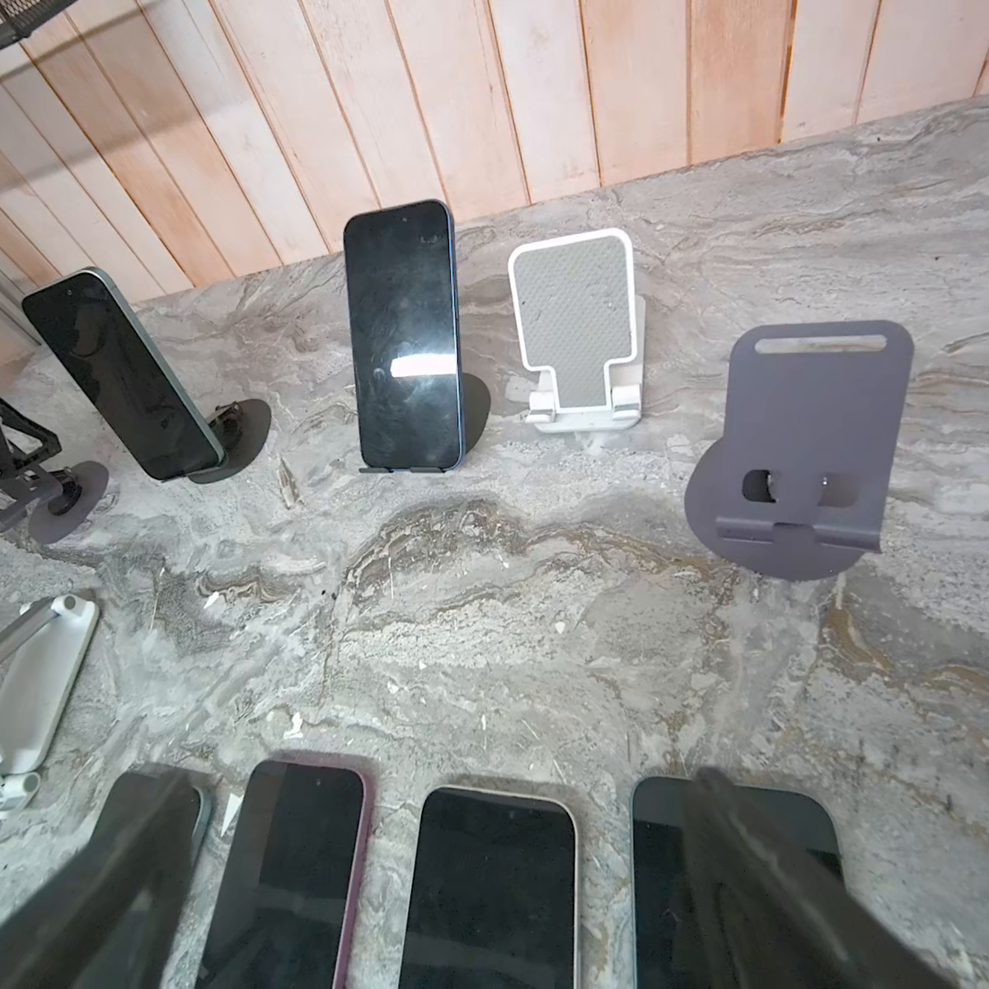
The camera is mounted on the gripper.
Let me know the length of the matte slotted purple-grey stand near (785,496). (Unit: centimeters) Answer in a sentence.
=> The longest measurement of the matte slotted purple-grey stand near (785,496) is around 11 centimeters.
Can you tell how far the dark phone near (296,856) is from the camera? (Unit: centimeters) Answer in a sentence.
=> From the viewpoint of this photo, the dark phone near (296,856) is 26 centimeters away.
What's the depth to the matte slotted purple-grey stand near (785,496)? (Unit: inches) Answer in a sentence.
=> Measured from the camera, the matte slotted purple-grey stand near (785,496) is 9 inches away.
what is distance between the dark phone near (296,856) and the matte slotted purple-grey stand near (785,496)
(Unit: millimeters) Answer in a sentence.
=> The Euclidean distance from the dark phone near (296,856) to the matte slotted purple-grey stand near (785,496) measures 266 millimeters.
